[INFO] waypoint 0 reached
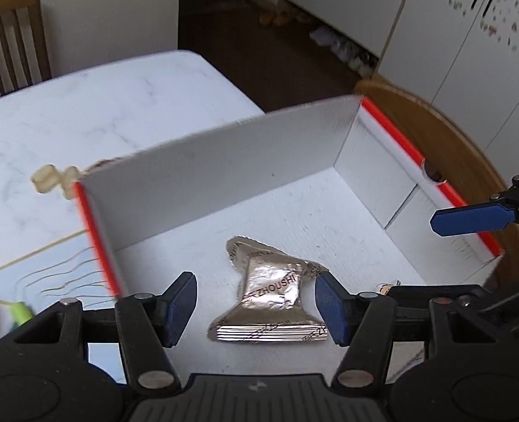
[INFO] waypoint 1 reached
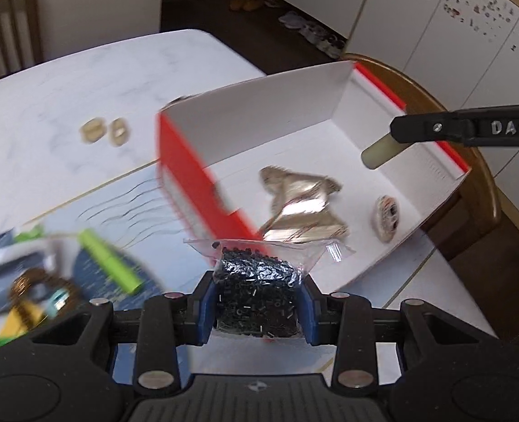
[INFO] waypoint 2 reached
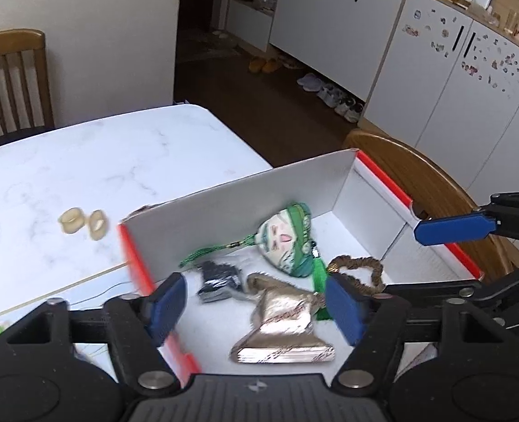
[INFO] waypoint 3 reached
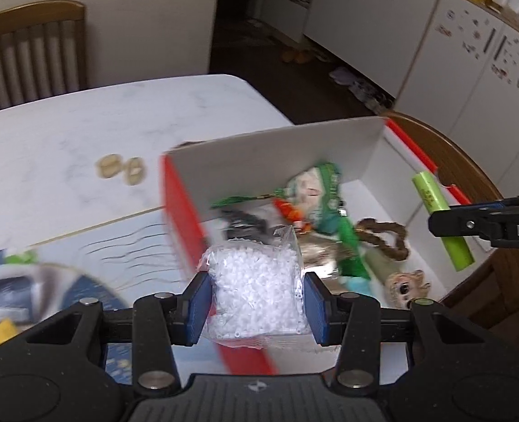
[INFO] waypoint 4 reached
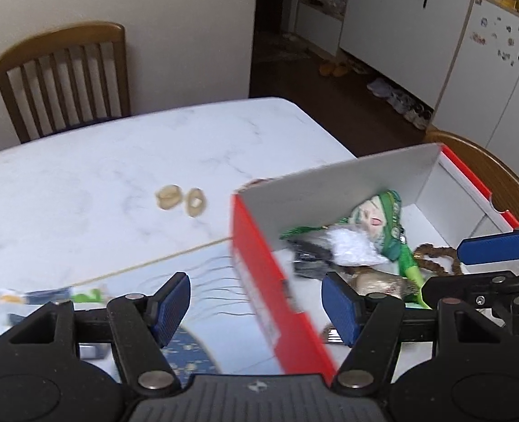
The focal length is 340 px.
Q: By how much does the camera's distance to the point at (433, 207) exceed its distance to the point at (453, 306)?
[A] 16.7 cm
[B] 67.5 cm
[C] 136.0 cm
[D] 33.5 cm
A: D
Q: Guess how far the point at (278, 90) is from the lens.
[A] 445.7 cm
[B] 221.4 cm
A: B
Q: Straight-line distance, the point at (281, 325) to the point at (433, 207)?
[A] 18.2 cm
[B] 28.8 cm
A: B
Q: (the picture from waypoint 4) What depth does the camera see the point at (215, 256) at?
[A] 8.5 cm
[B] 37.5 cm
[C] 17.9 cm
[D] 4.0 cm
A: B
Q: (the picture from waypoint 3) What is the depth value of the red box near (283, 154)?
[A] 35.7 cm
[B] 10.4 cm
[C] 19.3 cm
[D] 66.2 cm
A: A
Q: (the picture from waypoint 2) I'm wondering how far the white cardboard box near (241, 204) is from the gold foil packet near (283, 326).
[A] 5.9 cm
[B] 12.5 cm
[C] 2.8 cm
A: B
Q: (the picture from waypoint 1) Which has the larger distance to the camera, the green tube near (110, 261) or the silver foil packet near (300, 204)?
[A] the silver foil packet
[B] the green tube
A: A
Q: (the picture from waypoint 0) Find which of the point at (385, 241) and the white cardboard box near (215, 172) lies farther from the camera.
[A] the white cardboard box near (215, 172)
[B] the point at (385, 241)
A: B
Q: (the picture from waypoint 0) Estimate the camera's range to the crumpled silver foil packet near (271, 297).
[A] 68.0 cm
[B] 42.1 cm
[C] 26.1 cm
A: C
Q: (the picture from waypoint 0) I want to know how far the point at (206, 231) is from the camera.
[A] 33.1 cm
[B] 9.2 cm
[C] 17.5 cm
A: A
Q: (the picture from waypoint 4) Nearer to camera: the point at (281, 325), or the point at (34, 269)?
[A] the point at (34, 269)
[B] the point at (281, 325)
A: B
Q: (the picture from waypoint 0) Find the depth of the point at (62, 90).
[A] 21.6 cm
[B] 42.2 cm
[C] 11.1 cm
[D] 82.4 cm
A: B
